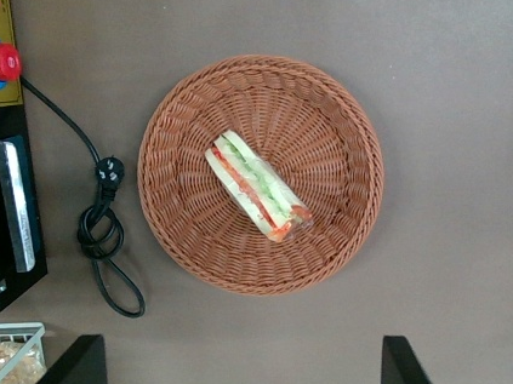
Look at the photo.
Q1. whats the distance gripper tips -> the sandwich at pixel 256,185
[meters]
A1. Roughly 0.360 m.

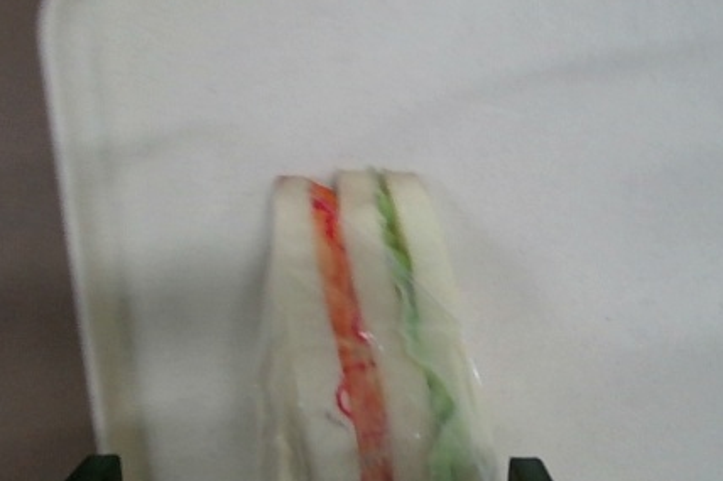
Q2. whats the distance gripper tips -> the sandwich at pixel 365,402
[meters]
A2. Roughly 0.026 m.

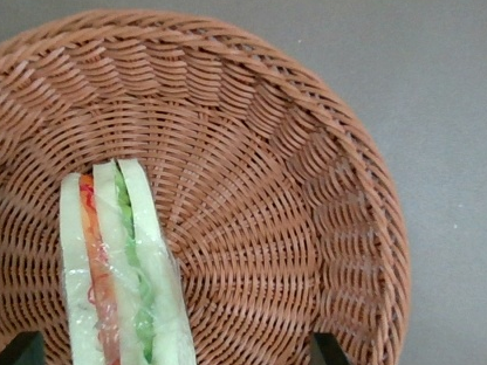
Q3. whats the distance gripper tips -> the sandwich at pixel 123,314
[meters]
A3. Roughly 0.043 m.

